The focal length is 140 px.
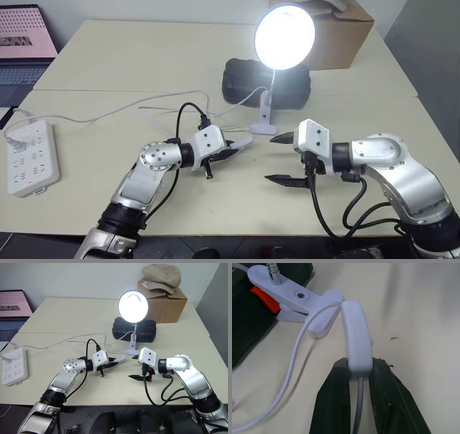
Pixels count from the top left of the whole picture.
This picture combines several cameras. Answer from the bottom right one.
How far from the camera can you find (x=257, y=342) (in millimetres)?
189

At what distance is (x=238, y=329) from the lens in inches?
6.47

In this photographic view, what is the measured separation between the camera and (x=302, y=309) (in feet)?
0.538

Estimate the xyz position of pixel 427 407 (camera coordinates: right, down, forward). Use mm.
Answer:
(59, 42, 101)

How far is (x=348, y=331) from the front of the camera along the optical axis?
0.085m

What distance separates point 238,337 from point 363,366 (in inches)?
6.66

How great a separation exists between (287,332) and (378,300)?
123 millimetres

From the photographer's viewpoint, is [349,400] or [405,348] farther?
[405,348]

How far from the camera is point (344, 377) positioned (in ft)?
0.239

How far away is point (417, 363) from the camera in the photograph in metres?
0.119

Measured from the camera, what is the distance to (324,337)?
0.531 feet

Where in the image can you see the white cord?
[295,348]

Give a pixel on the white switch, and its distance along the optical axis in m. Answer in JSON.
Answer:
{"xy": [355, 337], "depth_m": 0.083}

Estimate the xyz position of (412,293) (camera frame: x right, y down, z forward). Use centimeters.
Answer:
(7.7, -6.5, 16.2)

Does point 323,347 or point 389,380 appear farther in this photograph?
point 323,347

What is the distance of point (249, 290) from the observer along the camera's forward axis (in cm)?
16.0

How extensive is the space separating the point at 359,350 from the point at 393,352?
6.4cm

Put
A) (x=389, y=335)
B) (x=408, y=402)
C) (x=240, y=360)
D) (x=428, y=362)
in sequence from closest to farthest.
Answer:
(x=408, y=402)
(x=428, y=362)
(x=389, y=335)
(x=240, y=360)

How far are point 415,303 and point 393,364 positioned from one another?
78mm
